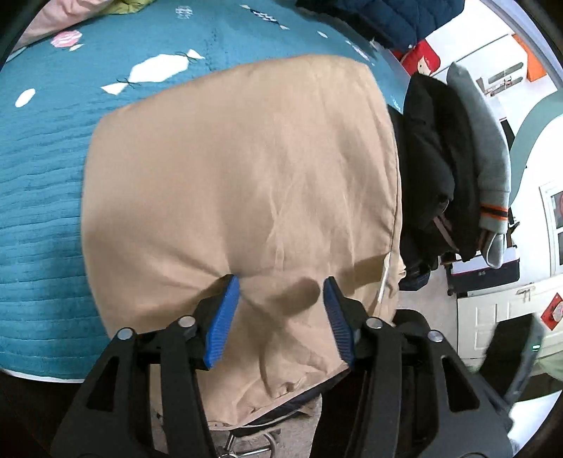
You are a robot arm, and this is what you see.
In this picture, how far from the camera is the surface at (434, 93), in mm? The surface at (434, 93) sits about 205 mm away.
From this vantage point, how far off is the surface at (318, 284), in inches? Looks like 5.2 in.
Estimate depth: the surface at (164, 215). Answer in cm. Estimated at 9.6 cm.
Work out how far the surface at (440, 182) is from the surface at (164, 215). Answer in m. Just about 0.263 m.
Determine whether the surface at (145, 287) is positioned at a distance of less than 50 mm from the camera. no
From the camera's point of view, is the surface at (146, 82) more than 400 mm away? no
